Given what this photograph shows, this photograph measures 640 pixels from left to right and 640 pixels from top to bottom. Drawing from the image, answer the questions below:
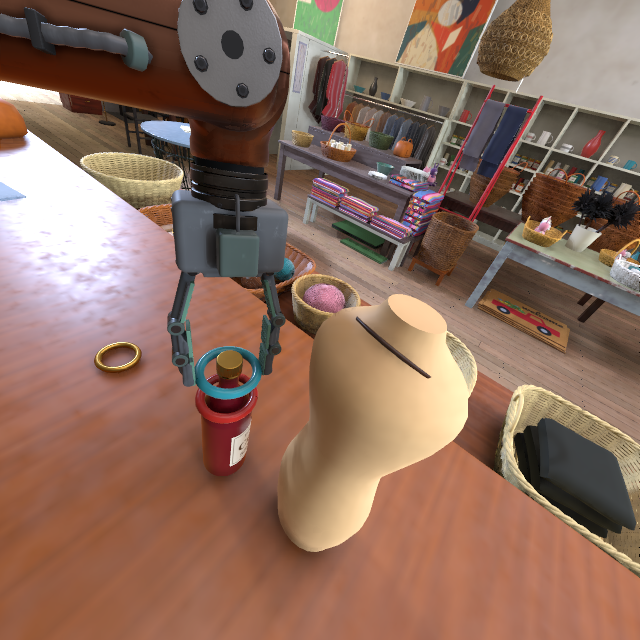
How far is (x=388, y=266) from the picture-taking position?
11.028ft

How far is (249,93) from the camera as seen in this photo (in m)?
0.145

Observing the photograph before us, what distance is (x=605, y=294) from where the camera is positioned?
2.346m

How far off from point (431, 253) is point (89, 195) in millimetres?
2900

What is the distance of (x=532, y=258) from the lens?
8.359ft

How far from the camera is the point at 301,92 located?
5.009 metres

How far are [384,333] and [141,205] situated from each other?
1693 mm

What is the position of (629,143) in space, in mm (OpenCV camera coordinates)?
(3917, -2234, 3705)

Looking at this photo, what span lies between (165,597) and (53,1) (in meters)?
0.521

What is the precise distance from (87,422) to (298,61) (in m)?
5.954

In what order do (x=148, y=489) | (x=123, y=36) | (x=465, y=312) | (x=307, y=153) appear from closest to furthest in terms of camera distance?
1. (x=123, y=36)
2. (x=148, y=489)
3. (x=465, y=312)
4. (x=307, y=153)

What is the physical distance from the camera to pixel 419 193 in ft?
10.002

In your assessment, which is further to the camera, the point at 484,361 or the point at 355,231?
the point at 355,231

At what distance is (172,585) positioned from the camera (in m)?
0.360

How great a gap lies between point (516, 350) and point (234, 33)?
3082 mm

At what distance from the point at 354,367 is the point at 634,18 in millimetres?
5889

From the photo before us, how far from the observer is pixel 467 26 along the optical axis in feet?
13.276

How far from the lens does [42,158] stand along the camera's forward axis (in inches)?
49.71

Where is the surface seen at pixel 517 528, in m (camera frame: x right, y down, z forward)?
(0.342, 0.361, 0.507)

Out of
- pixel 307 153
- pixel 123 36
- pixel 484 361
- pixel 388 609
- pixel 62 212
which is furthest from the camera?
pixel 307 153

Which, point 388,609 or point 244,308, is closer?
point 388,609

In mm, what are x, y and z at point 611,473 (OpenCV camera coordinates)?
(700, 369, 703)

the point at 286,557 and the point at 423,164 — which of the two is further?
the point at 423,164
